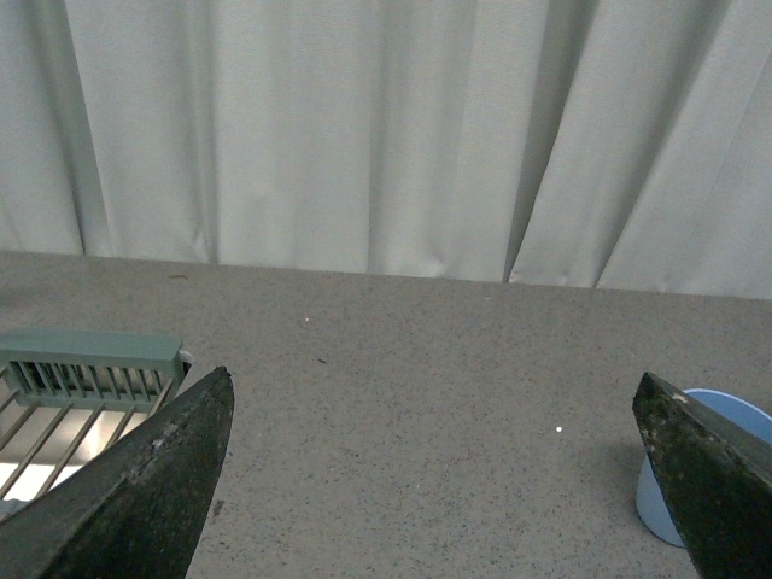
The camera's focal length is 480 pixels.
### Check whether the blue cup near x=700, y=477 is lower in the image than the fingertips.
yes

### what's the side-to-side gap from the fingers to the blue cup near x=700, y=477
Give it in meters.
right 0.042

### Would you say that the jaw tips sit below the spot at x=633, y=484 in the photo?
no

